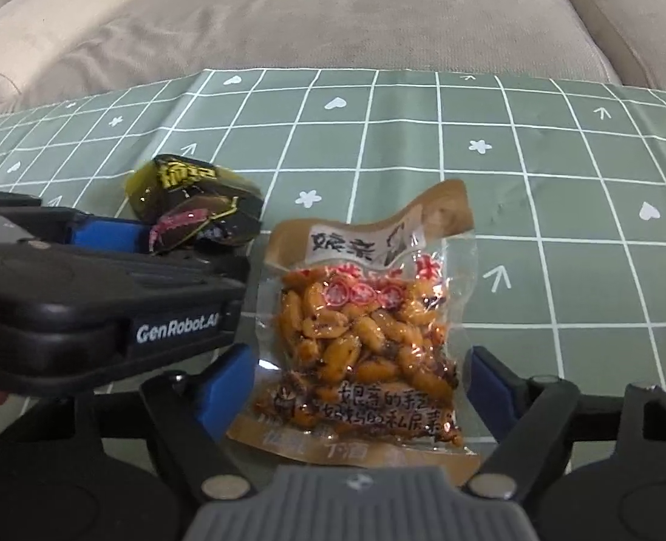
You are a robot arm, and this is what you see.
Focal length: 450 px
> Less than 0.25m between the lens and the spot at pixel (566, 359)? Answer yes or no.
yes
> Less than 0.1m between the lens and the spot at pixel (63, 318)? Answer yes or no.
yes
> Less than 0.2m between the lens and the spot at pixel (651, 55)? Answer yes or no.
no
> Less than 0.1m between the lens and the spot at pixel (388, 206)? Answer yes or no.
no
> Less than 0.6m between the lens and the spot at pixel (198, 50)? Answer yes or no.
yes
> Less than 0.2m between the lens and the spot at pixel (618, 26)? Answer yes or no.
no
